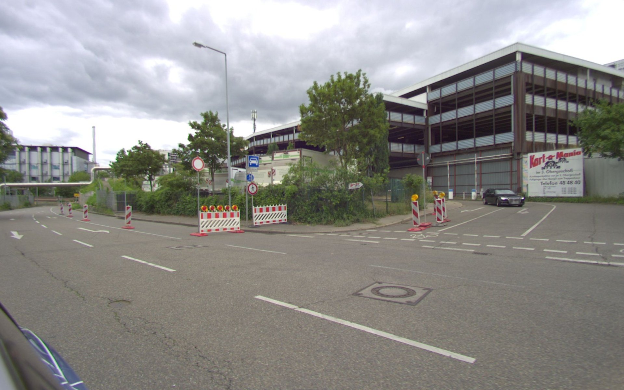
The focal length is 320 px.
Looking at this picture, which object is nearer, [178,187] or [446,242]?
[446,242]

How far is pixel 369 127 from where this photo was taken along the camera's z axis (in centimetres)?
2133

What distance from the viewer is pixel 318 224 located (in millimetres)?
16495

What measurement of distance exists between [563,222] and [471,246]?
868 centimetres

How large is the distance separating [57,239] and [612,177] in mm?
40602

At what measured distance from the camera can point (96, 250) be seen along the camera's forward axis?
30.2 ft

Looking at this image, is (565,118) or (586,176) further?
(565,118)

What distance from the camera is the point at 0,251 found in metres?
9.31

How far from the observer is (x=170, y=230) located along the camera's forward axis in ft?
51.9

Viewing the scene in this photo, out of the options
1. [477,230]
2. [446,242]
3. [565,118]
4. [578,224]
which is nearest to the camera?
[446,242]

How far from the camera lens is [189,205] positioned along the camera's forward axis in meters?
26.6

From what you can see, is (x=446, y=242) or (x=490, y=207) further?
(x=490, y=207)

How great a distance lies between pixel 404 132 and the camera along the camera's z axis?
50.0 metres

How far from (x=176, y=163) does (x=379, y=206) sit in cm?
1936

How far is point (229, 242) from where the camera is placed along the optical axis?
36.8 ft

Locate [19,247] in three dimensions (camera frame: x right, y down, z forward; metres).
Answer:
(-8.86, 1.61, 9.97)

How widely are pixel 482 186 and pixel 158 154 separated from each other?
3840 cm

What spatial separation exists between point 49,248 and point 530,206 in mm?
28453

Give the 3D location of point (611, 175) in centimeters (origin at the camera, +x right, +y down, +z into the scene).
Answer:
(2738, -166, 2914)

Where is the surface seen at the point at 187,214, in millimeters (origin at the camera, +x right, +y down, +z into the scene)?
(-9844, 1637, 26649)

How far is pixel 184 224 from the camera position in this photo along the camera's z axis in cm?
2018

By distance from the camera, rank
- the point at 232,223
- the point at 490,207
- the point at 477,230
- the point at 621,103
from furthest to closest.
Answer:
the point at 621,103 → the point at 490,207 → the point at 232,223 → the point at 477,230

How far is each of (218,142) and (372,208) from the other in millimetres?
12448
